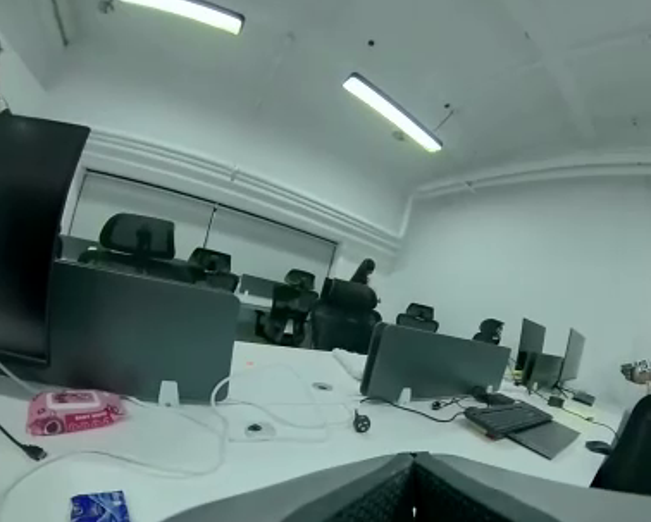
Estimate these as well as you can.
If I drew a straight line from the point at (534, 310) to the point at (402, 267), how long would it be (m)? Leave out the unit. 2.24
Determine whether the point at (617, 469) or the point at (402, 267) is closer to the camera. point at (617, 469)
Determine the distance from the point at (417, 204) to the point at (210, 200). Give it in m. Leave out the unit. 3.07
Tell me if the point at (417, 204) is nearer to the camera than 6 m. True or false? true
